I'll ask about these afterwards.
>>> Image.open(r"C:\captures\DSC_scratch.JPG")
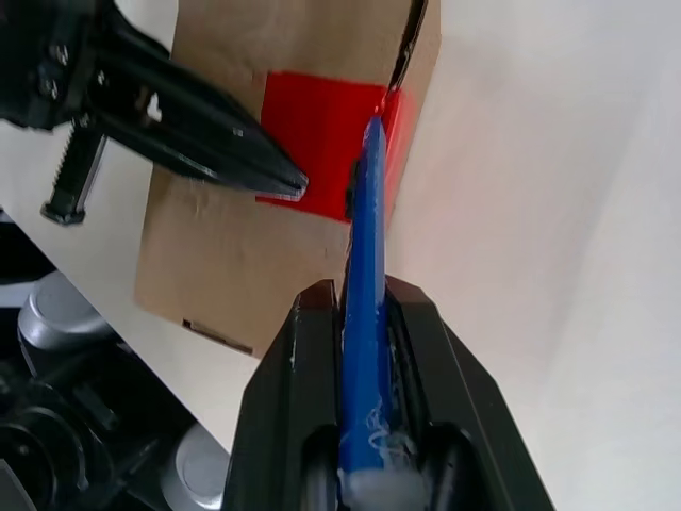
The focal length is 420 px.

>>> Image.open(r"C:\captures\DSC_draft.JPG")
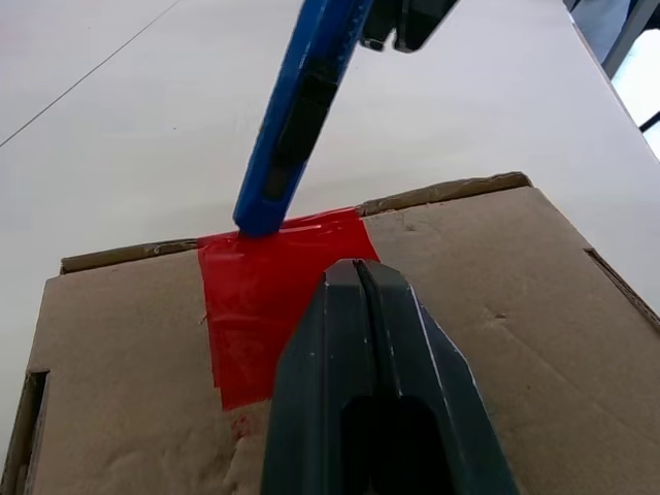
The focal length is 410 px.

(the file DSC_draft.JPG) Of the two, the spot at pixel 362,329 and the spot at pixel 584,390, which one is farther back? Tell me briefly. The spot at pixel 584,390, by depth.
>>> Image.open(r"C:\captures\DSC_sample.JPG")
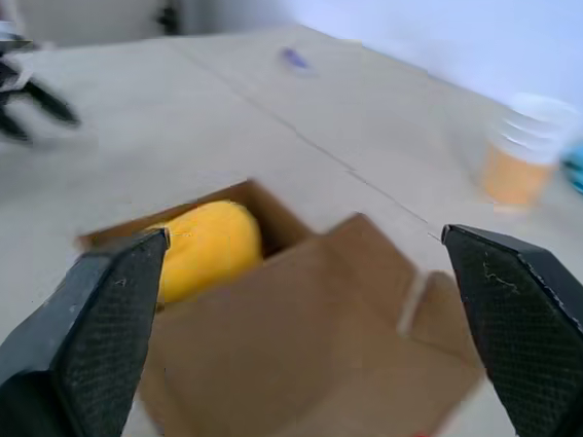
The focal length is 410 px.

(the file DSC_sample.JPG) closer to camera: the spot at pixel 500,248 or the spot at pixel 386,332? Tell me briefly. The spot at pixel 500,248, by the look of it.
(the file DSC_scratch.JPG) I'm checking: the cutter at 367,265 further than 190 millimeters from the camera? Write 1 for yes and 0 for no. 0
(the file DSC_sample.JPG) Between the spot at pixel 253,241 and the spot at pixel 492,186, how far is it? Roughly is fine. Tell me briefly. About 299 millimeters.
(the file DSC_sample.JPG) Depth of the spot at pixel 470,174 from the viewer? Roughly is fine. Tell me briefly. Close to 491 millimeters.
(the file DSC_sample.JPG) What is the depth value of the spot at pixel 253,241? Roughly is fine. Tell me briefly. Close to 281 millimeters.
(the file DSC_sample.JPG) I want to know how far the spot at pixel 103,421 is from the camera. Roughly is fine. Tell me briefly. Roughly 66 millimeters from the viewpoint.
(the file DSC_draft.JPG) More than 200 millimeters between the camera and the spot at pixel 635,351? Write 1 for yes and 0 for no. 0
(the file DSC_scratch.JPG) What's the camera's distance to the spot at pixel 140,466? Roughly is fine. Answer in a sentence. I'd say 368 millimeters.
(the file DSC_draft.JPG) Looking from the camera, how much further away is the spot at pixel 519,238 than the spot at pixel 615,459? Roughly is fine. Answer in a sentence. It's 40 millimeters deeper.
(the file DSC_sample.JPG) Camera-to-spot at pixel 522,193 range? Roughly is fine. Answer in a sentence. It's about 429 millimeters away.
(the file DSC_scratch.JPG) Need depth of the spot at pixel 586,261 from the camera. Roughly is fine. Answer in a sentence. That's 194 millimeters.
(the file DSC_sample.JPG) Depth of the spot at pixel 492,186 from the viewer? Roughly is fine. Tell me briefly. Approximately 442 millimeters.
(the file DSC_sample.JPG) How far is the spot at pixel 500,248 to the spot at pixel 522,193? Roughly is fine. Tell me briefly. approx 410 millimeters
